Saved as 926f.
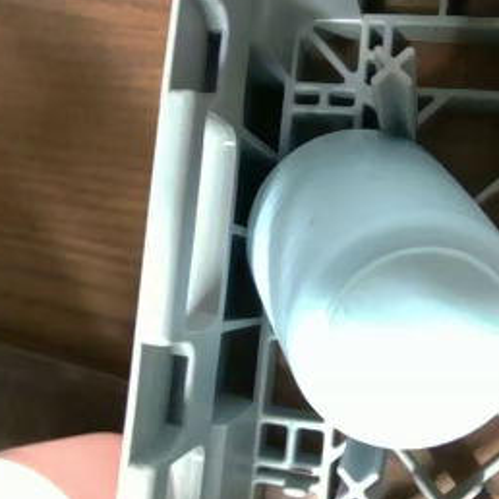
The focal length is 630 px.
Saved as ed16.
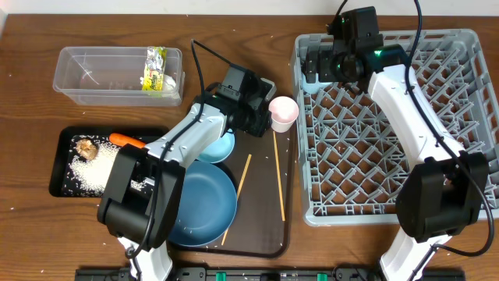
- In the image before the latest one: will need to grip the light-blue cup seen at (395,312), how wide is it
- roughly 0.055 m
